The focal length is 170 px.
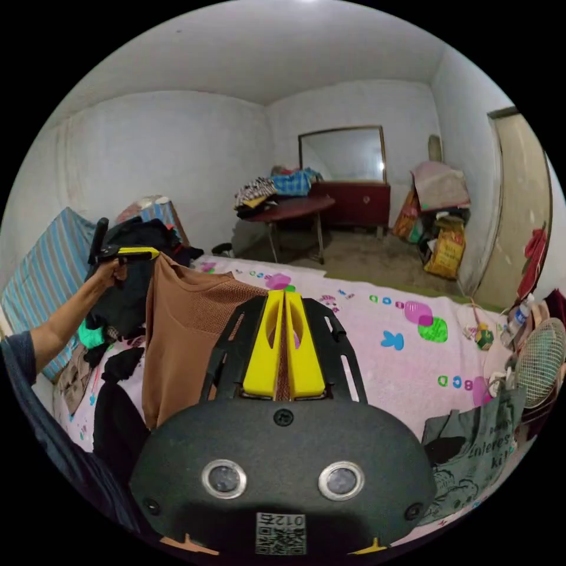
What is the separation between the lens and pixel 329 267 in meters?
1.927

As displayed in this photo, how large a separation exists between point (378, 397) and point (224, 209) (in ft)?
8.529

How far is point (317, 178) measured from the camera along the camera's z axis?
95.07 inches

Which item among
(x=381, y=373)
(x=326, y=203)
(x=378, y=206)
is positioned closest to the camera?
(x=381, y=373)

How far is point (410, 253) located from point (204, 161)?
308.0 centimetres

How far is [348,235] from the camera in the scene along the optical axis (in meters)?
2.544

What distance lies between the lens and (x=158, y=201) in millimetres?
1104

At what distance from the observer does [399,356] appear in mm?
413

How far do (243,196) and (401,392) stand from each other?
1.951m

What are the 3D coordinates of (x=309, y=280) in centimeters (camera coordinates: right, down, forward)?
(14.0, -3.7, 78.6)

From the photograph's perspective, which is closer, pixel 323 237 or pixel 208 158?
pixel 208 158

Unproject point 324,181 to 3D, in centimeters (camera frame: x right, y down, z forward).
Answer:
(74.8, -182.5, 243.1)

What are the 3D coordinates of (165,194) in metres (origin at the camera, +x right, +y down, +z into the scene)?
(-1.315, -1.072, 1.434)

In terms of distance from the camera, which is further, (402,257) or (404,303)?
(402,257)

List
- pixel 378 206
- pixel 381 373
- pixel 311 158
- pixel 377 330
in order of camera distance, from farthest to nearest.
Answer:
pixel 311 158
pixel 378 206
pixel 377 330
pixel 381 373

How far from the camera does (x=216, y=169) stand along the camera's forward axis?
6.112ft

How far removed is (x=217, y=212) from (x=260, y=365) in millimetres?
2502

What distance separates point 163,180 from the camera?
135.5 centimetres

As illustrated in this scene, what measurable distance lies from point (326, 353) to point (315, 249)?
2.324 m

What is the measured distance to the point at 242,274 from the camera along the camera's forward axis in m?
0.951

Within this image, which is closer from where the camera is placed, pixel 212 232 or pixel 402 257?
pixel 402 257

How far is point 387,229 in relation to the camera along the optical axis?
2.486m

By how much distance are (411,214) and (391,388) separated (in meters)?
2.175
